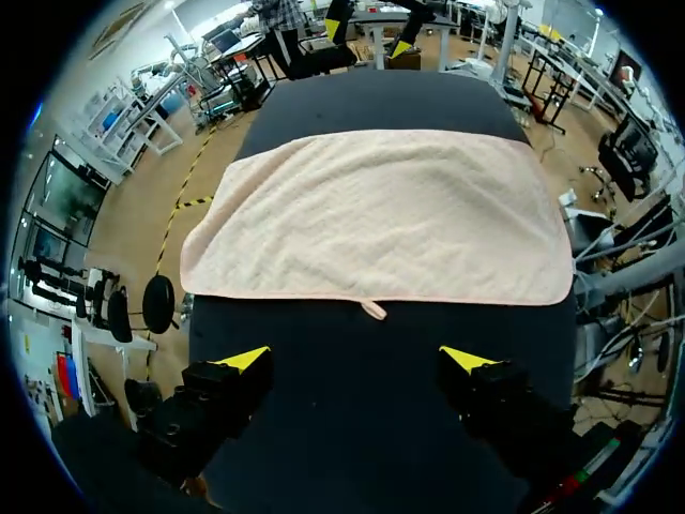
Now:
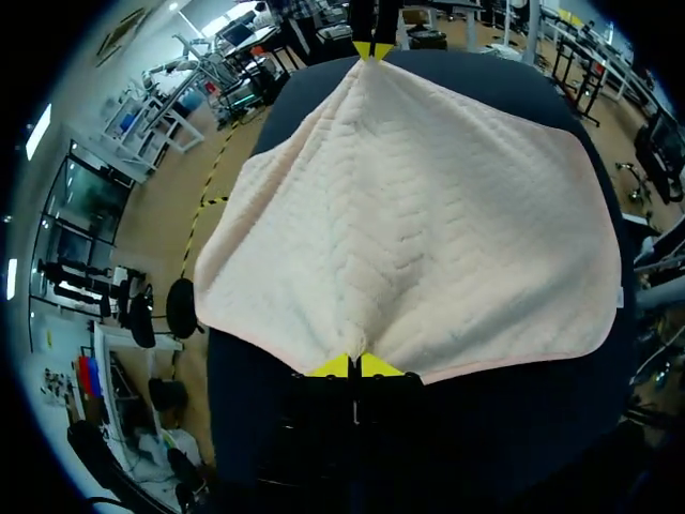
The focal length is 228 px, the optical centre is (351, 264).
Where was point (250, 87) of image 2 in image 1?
[231, 93]
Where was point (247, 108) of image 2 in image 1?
[226, 114]
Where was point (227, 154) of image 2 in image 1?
[203, 159]
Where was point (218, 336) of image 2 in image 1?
[205, 303]
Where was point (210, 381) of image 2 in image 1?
[194, 346]
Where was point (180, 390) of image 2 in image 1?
[155, 391]
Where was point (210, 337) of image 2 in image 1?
[196, 306]
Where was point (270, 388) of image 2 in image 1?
[248, 341]
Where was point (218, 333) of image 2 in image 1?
[205, 301]
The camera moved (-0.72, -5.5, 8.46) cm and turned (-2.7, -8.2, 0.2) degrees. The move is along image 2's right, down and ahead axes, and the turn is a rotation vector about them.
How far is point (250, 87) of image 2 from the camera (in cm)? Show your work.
Same point in image 1: (231, 93)
Lens distortion: too large to triangulate
Depth by eye: about 143.7 cm
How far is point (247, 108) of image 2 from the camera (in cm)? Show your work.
Same point in image 1: (226, 114)
Lens distortion: too large to triangulate
Depth by eye: about 164.7 cm
